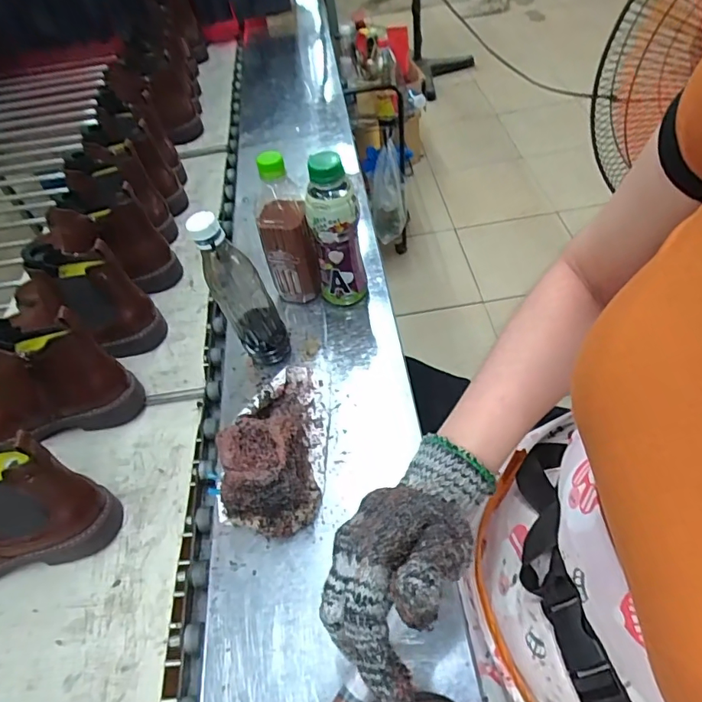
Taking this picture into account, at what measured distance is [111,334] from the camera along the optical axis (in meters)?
0.663

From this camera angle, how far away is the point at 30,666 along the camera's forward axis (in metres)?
0.460

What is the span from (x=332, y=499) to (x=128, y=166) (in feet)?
1.948

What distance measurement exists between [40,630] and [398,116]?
1.458m

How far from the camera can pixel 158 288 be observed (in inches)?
29.98

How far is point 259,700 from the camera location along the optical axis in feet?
1.315

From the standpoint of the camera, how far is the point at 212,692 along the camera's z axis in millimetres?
407

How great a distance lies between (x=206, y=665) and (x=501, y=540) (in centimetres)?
27.5

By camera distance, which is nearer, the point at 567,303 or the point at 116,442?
the point at 567,303

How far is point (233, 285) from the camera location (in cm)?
51.9

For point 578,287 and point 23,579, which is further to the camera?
point 23,579

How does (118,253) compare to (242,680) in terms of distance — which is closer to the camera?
(242,680)

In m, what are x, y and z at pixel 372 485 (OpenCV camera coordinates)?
(0.023, 0.141, 0.512)

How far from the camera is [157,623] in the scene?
47.1cm

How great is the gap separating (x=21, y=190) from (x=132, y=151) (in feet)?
1.625

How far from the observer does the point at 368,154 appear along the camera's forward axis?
5.209 feet

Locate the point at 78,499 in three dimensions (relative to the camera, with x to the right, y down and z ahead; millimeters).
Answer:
(-270, 147, 481)

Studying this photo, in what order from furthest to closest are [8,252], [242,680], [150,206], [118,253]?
[8,252] > [150,206] > [118,253] > [242,680]

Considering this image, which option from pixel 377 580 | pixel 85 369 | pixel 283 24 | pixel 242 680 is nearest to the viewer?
pixel 377 580

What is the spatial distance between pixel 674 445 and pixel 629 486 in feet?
0.083

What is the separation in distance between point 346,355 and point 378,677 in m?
0.392

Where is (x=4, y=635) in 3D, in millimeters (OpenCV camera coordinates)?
(-342, 281, 480)

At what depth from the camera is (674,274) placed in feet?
0.711
